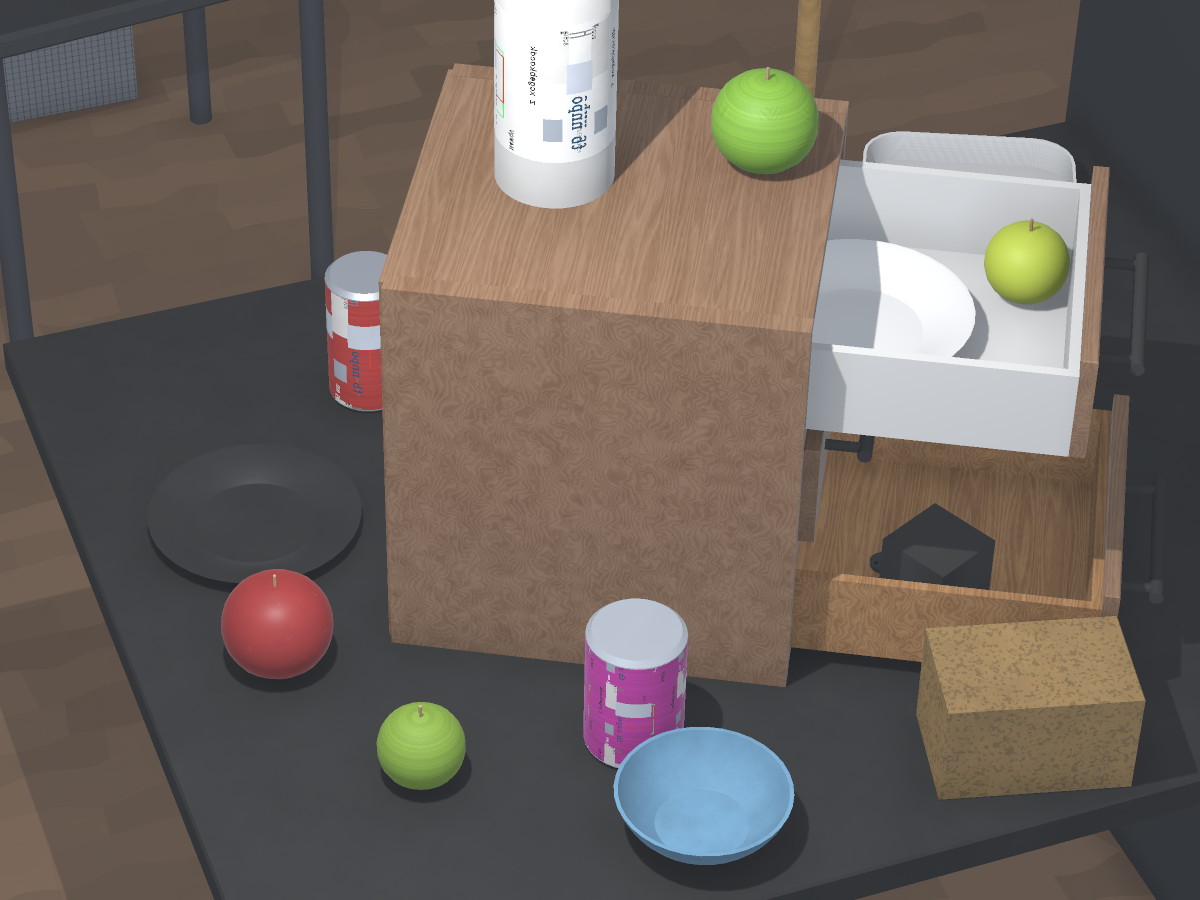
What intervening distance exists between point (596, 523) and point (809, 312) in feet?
0.797

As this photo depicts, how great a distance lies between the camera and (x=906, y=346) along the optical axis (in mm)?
2508

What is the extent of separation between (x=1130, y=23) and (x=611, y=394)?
821mm

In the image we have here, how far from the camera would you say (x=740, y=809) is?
2.466 meters

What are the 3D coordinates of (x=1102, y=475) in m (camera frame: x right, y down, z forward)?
(0.387, 0.020, 2.630)

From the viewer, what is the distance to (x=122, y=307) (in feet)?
13.341

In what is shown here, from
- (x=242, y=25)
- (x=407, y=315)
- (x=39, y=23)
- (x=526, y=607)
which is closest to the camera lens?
(x=407, y=315)

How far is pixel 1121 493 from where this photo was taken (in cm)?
258.9

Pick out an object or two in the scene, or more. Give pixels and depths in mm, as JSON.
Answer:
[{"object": "block", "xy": [938, 551], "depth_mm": 2572}, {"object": "bowl", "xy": [703, 794], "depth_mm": 2477}]

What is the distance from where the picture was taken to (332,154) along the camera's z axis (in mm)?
4318

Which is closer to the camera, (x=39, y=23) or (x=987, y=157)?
(x=987, y=157)

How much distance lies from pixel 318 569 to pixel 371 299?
22.9cm

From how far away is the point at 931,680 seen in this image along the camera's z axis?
2.482 metres

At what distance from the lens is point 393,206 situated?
4.234m

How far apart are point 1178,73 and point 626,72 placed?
160.9cm

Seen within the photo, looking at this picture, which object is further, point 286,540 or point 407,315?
point 286,540

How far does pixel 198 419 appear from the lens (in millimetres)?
2803

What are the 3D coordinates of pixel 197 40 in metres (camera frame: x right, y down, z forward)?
(-0.505, -0.514, 4.283)
